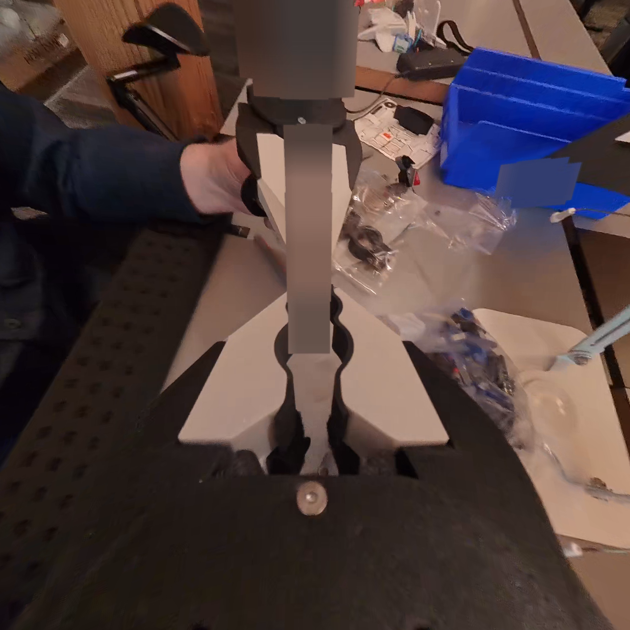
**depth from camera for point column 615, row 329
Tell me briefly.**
Roughly 25.4 centimeters.

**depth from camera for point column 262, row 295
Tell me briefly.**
Roughly 33.1 centimeters.

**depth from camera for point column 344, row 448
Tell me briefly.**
Roughly 25.5 centimeters.

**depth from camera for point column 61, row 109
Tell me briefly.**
Roughly 148.2 centimeters.

